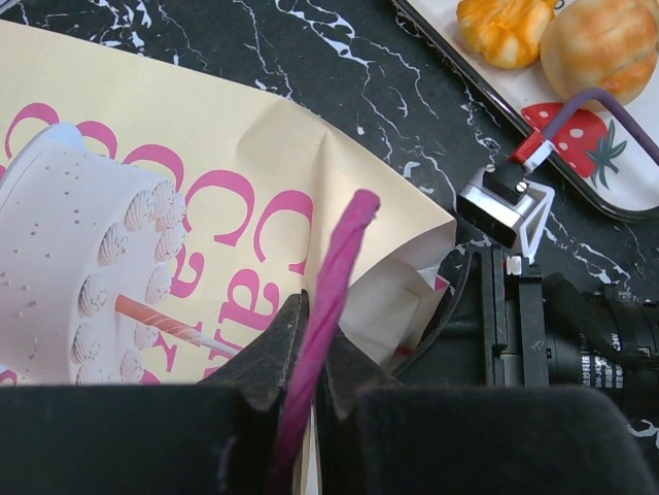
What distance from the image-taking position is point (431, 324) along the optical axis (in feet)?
0.714

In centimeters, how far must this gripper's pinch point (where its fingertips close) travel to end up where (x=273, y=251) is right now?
2.7

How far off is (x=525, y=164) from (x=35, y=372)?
0.802 ft

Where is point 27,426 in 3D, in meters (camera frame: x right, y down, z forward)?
(-0.022, 0.013, 0.031)

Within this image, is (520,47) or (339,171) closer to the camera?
(339,171)

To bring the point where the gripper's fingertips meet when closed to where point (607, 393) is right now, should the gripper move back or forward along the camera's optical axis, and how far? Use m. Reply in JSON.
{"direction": "forward", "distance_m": 0.053}

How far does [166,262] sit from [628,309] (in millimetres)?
208

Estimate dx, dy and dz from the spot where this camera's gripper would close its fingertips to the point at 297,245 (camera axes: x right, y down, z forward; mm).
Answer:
(-5, -21, 11)

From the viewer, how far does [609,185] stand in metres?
0.343

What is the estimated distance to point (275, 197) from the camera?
166 mm

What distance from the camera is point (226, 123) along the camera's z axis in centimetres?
17.7

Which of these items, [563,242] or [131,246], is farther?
[563,242]

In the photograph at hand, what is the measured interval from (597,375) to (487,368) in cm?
4.9

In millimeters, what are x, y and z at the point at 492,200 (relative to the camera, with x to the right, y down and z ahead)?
(91, -26, 251)

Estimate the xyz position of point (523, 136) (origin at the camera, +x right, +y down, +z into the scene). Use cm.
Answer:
(15.0, -8.6, 35.0)

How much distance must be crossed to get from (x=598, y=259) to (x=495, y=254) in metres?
0.176

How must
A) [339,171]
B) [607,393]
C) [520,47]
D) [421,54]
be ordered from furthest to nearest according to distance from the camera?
[421,54] > [520,47] > [607,393] > [339,171]

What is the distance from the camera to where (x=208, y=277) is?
6.57 inches

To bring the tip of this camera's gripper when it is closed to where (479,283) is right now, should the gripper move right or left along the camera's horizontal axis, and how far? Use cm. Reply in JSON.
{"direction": "right", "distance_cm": 8.0}

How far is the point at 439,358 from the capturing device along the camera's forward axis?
0.714ft

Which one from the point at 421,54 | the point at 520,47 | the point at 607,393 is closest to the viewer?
the point at 607,393

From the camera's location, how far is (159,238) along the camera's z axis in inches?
6.63

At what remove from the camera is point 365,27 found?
1.169 feet

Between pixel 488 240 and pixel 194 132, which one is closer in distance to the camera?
pixel 194 132

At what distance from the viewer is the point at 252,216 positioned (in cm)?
16.7

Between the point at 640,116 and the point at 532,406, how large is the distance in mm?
406

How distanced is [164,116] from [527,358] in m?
0.190
